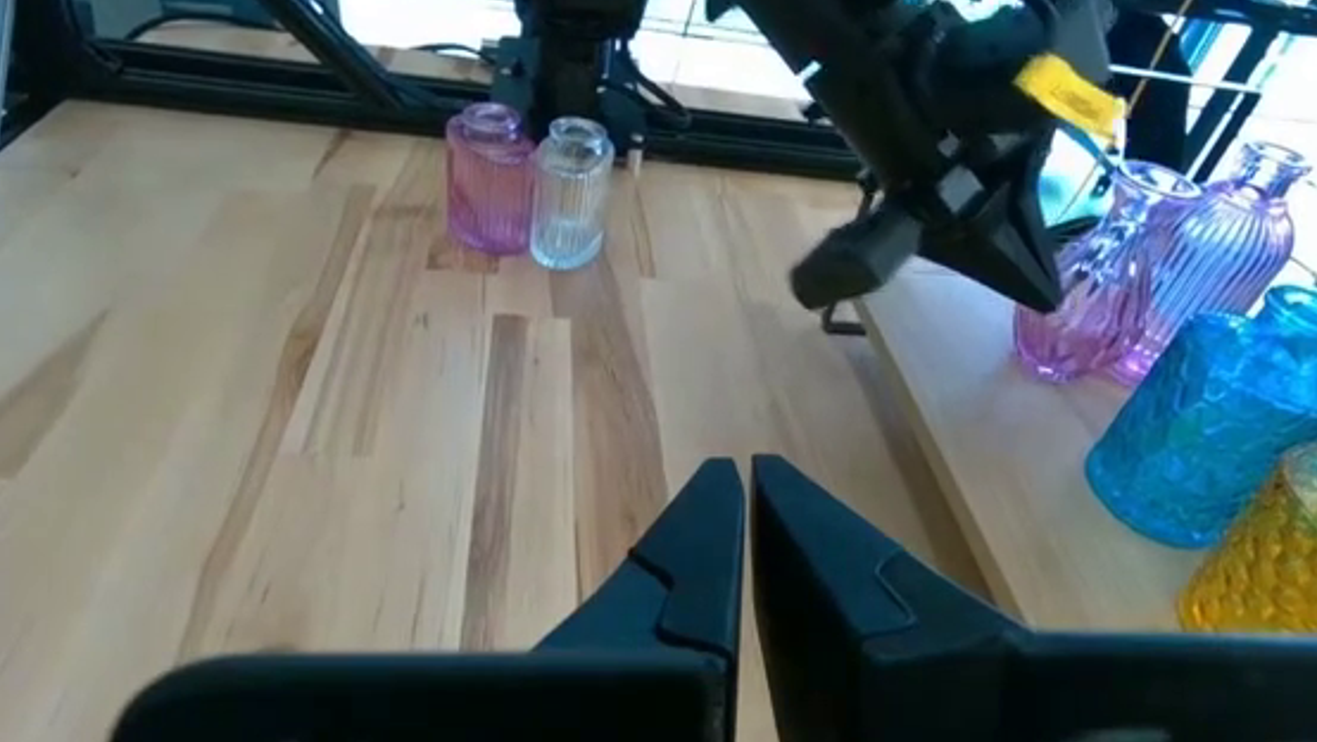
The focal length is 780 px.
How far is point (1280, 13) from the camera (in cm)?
244.4
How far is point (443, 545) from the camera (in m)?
0.32
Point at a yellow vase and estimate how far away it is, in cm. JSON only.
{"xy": [1308, 571], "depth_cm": 25.4}
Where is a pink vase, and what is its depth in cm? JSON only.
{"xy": [490, 151], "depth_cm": 46.2}
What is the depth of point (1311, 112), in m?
3.63
